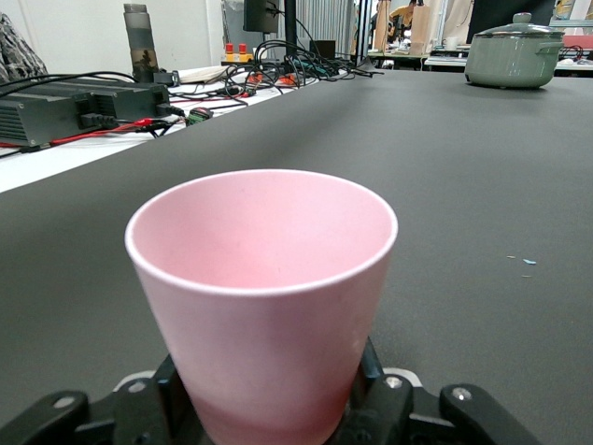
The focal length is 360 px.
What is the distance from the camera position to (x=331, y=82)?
1133mm

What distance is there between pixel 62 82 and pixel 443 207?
0.620 meters

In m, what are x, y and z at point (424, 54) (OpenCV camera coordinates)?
(0.991, -1.298, 2.792)

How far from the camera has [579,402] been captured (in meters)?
0.141

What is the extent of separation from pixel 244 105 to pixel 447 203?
1.884 feet

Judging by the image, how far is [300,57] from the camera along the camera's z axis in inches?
51.75

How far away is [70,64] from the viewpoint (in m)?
2.161

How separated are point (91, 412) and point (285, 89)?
1010mm

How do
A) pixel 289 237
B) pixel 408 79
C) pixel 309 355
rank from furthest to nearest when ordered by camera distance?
1. pixel 408 79
2. pixel 289 237
3. pixel 309 355

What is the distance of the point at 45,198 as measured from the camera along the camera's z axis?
318mm

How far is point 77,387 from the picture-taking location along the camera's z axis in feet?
0.482

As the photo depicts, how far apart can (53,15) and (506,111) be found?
7.825 ft

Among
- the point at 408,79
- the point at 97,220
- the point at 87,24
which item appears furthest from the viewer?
the point at 87,24

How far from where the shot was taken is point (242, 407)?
101 millimetres

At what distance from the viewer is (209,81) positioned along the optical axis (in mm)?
1142

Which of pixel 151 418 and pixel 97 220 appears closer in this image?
pixel 151 418

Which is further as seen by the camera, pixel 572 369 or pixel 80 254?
pixel 80 254

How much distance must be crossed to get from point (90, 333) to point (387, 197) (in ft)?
0.814

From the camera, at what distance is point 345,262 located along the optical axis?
0.437 ft

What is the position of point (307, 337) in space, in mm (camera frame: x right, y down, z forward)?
(3, 28, 87)

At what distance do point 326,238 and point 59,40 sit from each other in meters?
2.594

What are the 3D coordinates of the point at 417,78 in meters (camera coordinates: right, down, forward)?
(0.445, -0.528, 1.321)

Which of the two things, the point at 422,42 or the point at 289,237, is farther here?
the point at 422,42
